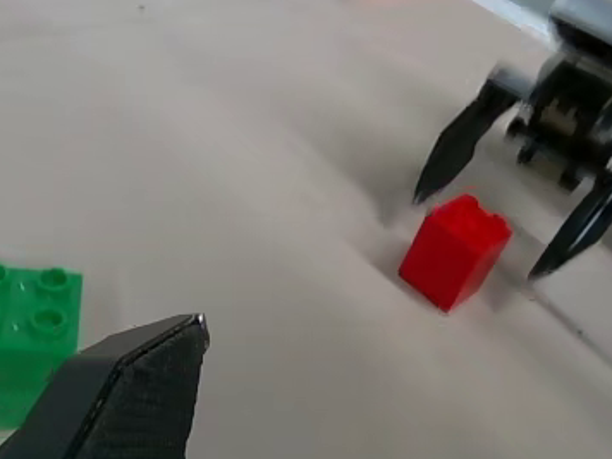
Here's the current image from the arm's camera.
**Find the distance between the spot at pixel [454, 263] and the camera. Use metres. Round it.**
0.28 metres

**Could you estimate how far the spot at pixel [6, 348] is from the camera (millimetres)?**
184 millimetres

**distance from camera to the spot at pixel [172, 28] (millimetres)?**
429 millimetres

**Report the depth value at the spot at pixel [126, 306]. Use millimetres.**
243 millimetres

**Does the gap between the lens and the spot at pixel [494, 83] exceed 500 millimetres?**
no

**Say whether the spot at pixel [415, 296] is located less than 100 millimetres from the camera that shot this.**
no

